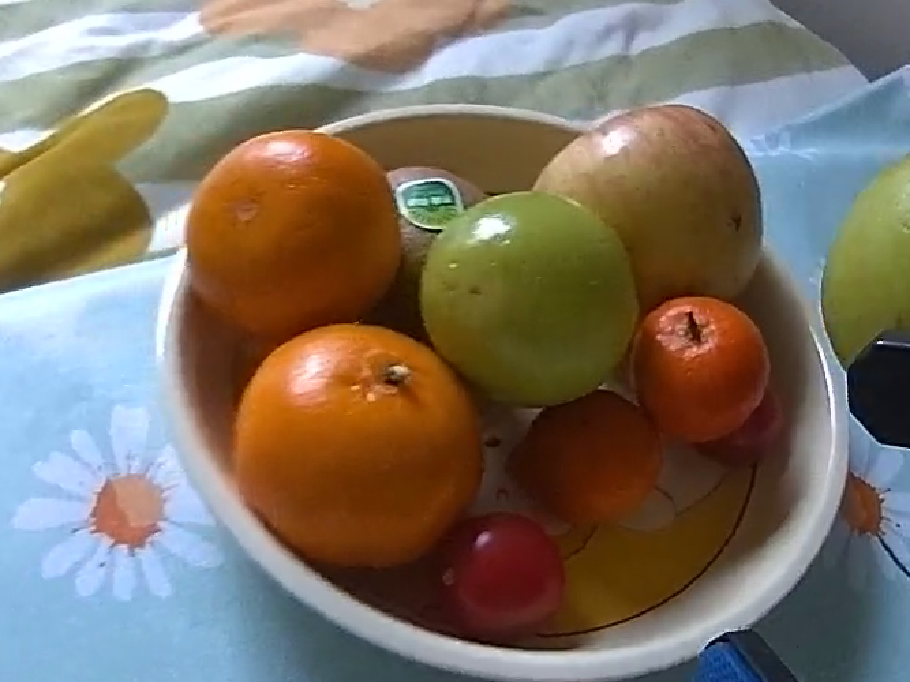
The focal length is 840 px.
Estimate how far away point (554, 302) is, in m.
0.187
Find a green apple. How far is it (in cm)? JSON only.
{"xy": [528, 302], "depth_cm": 18.6}
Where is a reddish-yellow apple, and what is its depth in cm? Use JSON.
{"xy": [661, 205], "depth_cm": 20.9}
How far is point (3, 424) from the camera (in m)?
0.238
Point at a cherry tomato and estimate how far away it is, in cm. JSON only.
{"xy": [504, 577], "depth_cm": 18.5}
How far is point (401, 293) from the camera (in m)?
0.217
